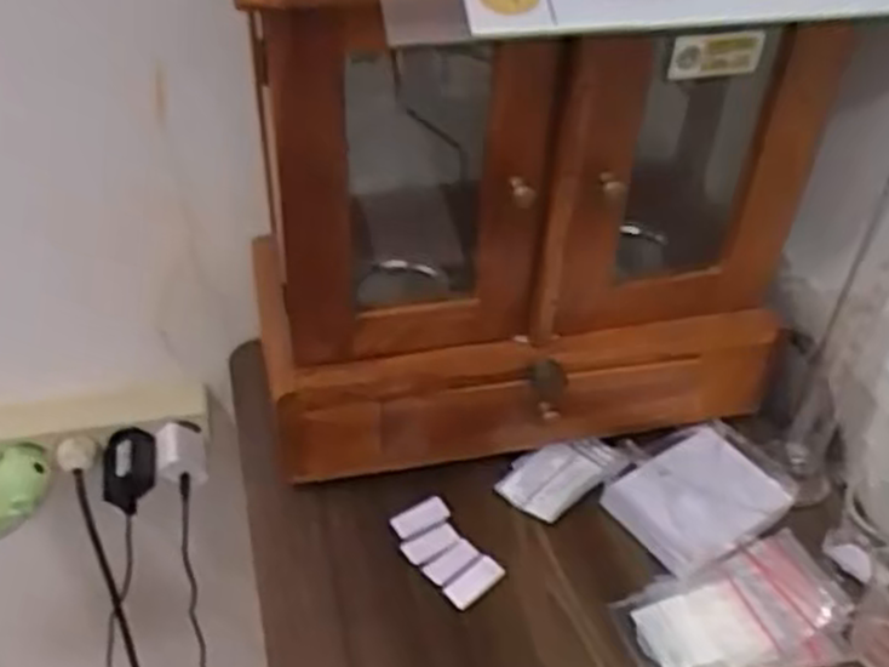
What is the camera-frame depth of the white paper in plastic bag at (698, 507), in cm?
70.5
